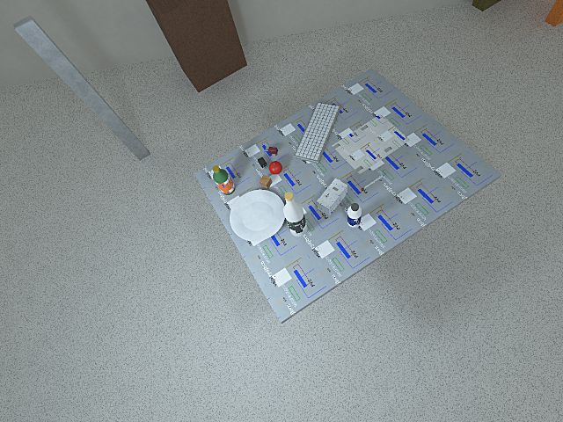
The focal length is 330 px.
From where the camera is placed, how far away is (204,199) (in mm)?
2605

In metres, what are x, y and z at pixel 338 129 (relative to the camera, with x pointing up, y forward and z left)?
(0.404, 1.631, -0.282)

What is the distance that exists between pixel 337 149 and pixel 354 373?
128.7 cm

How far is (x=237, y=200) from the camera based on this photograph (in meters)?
1.526

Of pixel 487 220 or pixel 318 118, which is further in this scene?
pixel 487 220

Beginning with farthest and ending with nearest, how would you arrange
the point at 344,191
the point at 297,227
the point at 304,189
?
the point at 304,189
the point at 344,191
the point at 297,227

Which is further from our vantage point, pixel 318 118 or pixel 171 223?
pixel 171 223

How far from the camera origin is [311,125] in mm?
1651

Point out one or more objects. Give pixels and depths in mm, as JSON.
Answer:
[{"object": "bottle", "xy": [295, 215], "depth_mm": 1242}, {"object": "plate", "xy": [257, 215], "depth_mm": 1489}, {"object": "box", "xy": [332, 197], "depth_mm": 1390}]

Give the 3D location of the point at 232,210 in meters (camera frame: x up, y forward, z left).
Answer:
(0.002, 1.508, 0.224)

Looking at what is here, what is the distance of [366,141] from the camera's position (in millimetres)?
1571

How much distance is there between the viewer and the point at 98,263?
2.508 meters

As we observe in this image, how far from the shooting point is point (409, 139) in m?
1.537

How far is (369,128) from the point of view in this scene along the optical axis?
160.1cm

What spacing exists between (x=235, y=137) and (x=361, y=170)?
159.4cm

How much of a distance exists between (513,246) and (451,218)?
0.385 metres

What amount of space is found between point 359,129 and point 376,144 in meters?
0.120

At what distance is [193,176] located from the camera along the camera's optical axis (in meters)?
2.722
